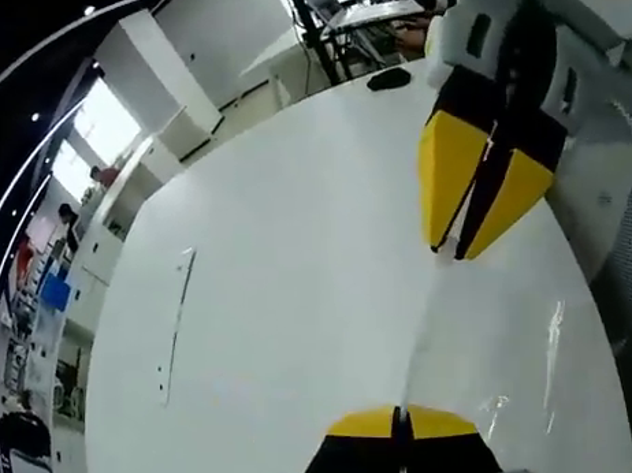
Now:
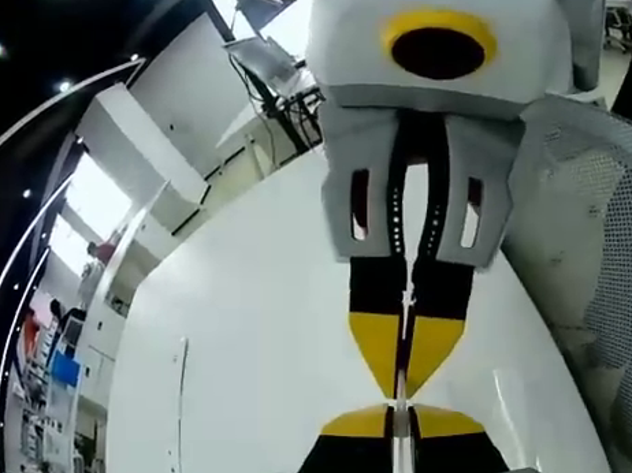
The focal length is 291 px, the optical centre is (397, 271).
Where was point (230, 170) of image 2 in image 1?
[247, 102]
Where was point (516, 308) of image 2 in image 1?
[556, 244]
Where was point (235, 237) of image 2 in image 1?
[261, 153]
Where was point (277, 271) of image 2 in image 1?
[307, 184]
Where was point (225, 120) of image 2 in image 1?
[250, 53]
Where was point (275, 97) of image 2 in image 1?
[319, 28]
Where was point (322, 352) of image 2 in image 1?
[353, 262]
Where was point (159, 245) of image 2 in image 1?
[165, 171]
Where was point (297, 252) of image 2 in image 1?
[332, 167]
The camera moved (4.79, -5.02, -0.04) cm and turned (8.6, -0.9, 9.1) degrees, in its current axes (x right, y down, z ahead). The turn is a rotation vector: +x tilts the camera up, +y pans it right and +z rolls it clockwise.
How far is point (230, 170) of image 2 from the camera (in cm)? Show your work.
In image 1: (247, 102)
Lens distortion: too large to triangulate
Depth by eye ≈ 362.6 cm
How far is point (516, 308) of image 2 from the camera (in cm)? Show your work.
In image 1: (556, 244)
Lens distortion: too large to triangulate
Depth by eye ≈ 26.9 cm
